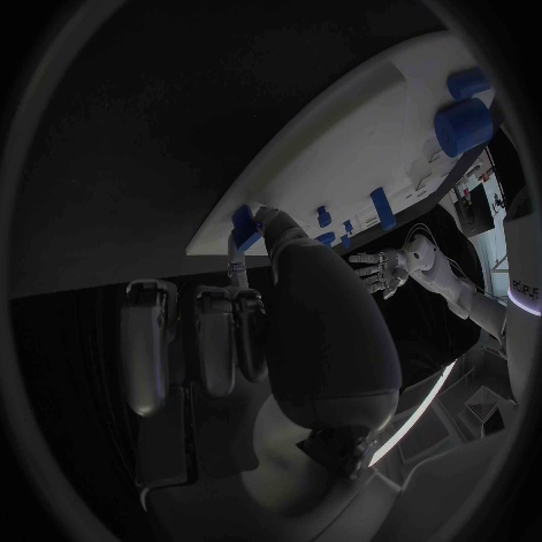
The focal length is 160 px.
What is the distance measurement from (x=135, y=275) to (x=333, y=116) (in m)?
0.250

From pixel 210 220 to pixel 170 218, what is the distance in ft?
0.116

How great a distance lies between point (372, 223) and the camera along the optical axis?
0.306 metres

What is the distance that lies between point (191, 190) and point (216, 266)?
0.169 m

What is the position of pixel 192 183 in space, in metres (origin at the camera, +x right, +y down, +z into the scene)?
(-0.054, -0.049, 0.093)

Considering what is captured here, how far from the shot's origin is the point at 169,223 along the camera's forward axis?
118 mm

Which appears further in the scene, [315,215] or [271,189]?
[315,215]

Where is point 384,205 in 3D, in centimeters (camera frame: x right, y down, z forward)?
(12.1, -5.6, 13.4)

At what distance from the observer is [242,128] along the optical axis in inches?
2.84

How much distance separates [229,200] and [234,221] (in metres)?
0.022

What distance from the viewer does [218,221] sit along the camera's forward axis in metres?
0.137

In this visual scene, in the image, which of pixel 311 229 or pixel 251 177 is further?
pixel 311 229

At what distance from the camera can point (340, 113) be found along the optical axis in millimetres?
58

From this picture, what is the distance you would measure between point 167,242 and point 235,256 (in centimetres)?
7.5

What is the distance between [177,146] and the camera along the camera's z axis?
0.065 meters

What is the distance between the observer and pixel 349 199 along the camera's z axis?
144 millimetres

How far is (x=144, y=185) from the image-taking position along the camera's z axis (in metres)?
0.074

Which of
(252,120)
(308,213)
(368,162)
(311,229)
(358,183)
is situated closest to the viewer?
(252,120)

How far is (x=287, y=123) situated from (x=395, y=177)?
5.12 inches

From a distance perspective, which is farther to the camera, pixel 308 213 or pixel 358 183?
pixel 308 213

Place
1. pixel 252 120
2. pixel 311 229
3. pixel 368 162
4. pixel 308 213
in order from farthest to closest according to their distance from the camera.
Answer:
1. pixel 311 229
2. pixel 308 213
3. pixel 368 162
4. pixel 252 120

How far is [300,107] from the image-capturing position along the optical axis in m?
0.069

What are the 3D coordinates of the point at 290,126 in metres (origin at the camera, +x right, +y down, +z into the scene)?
(0.011, -0.067, 0.074)
